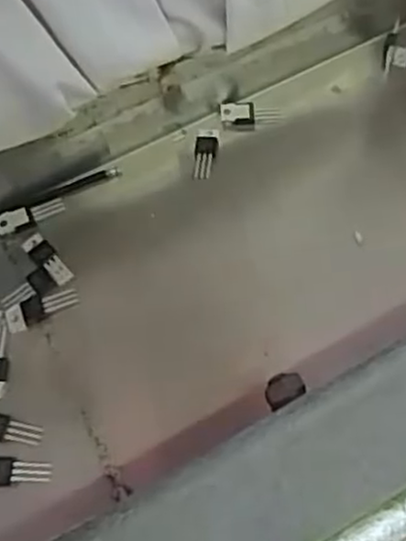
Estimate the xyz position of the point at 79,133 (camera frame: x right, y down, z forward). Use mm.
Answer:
(-52, -58, 308)

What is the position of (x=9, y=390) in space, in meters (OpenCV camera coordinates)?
(-0.074, 0.046, 0.289)

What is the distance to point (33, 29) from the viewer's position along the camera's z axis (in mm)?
231

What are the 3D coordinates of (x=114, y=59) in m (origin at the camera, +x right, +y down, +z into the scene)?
(-0.031, -0.074, 0.254)

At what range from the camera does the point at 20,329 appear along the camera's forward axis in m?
0.299

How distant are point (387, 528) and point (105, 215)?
20.3 centimetres

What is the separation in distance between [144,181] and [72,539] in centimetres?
18.8

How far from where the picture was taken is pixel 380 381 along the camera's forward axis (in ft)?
0.701

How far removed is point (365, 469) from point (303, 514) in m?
0.021

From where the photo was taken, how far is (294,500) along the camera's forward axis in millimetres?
201

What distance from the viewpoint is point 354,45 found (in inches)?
14.03

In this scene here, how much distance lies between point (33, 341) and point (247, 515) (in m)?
0.130

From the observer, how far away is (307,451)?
0.206m

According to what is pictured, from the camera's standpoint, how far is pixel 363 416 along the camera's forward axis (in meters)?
0.209

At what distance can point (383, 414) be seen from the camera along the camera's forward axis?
209 mm

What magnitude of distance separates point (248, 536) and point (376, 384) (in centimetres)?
5.6

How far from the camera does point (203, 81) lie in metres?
0.322
